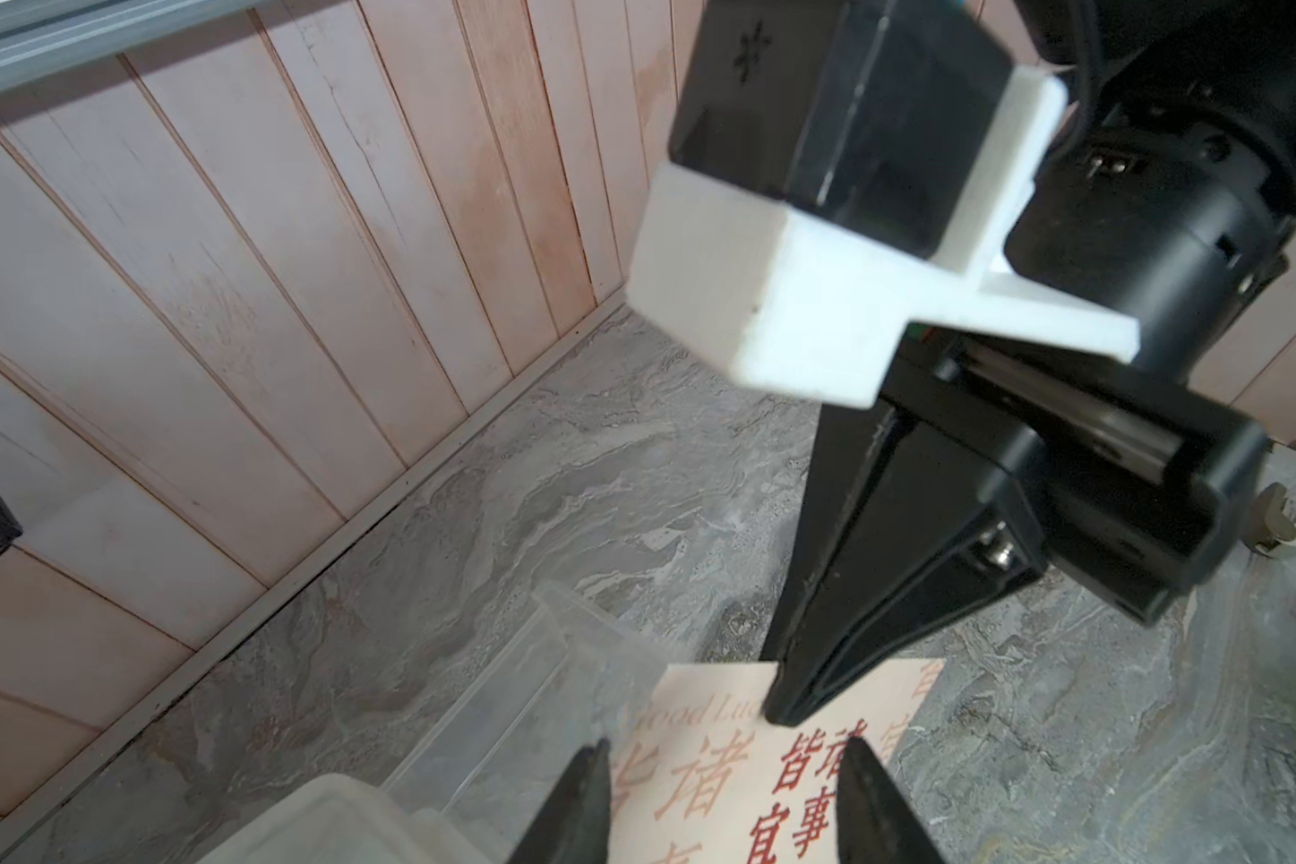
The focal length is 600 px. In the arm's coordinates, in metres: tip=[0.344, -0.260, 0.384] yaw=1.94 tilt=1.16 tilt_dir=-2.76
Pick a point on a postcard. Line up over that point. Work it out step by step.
Postcard: at (706, 813)
Where the gripper would land: (728, 820)
Gap right in the picture ≈ -0.005 m
Gap up in the picture ≈ 0.001 m
Picture right, in the arm's axes = (cos(yaw), sin(yaw)) = (cos(1.94), sin(1.94)) = (-0.361, 0.933)
Picture up, in the arm's axes = (-sin(yaw), cos(yaw)) = (-0.933, -0.361)
Move = gap right × picture right + gap up × picture up = -0.005 × (-0.361, 0.933) + 0.001 × (-0.933, -0.361) = (0.001, -0.005) m
New position = tip + move = (0.344, -0.260) + (0.001, -0.005) = (0.345, -0.265) m
Distance to move = √(0.001² + (-0.005)²) = 0.005 m
Already lined up (within 0.02 m)? 0.005 < 0.02, so yes
